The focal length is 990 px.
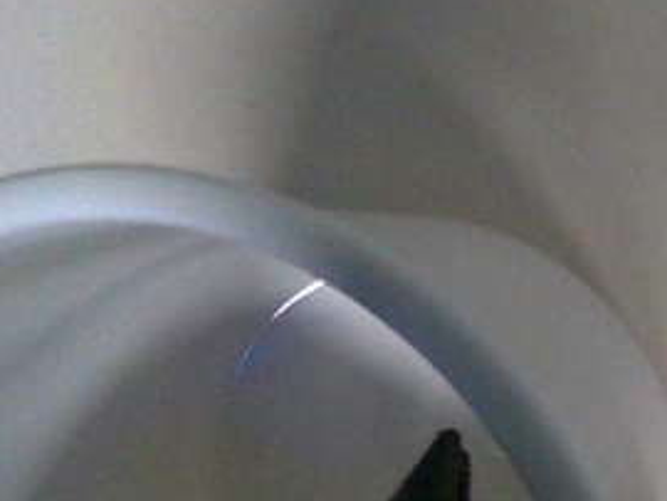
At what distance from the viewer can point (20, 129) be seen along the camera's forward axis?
0.619ft

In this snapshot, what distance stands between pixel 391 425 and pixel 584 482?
0.092 meters

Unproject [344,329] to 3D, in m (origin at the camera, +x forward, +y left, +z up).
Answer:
(0.163, -0.002, -0.013)

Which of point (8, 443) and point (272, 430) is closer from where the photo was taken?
point (8, 443)

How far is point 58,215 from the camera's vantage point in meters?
0.085

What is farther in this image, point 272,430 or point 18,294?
point 272,430

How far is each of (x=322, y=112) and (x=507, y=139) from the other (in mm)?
32

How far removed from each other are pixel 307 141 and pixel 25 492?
68mm

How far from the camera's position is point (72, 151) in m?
0.184

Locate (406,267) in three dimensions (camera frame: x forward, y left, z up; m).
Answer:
(0.074, -0.006, -0.001)

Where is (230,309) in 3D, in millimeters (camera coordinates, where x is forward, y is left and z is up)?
(164, 16, -10)

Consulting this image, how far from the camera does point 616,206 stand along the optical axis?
0.145 metres

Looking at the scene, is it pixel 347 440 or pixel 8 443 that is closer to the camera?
pixel 8 443

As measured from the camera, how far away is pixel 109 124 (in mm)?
181

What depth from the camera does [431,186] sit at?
0.516ft

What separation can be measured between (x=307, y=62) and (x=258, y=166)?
19 mm

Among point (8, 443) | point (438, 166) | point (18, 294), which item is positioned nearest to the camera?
point (18, 294)

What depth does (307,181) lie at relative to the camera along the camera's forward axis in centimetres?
16.6

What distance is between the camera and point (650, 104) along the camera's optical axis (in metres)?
0.143

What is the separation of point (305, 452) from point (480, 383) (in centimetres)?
9.9

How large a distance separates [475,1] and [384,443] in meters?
0.072

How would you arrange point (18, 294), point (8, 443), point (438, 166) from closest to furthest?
1. point (18, 294)
2. point (8, 443)
3. point (438, 166)

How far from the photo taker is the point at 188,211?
80 millimetres
